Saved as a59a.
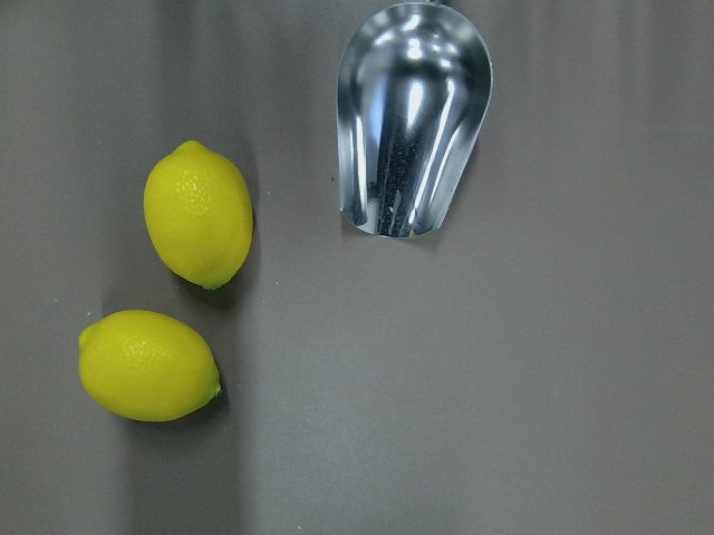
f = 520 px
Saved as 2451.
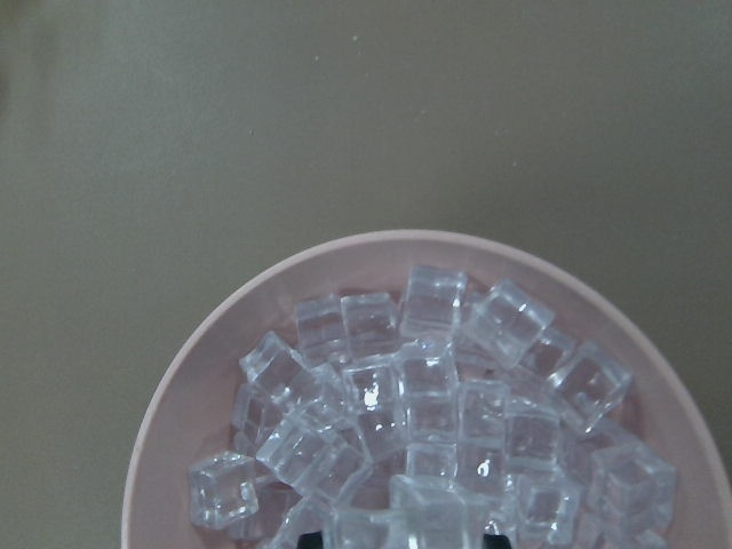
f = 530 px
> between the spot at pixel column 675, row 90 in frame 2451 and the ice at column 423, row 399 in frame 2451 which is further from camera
The spot at pixel column 675, row 90 in frame 2451 is further.
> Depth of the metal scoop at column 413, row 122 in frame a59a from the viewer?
Approximately 33.8 centimetres.
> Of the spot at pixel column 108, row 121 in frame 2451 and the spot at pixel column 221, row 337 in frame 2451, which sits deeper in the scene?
The spot at pixel column 108, row 121 in frame 2451 is further.
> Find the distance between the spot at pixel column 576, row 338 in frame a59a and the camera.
It's about 37.9 centimetres away.
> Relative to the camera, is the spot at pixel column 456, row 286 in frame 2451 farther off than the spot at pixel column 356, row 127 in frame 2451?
no
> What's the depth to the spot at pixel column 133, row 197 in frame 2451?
Somewhere near 32.6 centimetres.
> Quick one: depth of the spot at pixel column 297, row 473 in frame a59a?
It's roughly 38.0 centimetres from the lens.
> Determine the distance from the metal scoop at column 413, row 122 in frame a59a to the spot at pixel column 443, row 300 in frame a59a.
They're about 12.7 centimetres apart.
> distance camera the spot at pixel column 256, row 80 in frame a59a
Roughly 35.8 centimetres from the viewpoint.
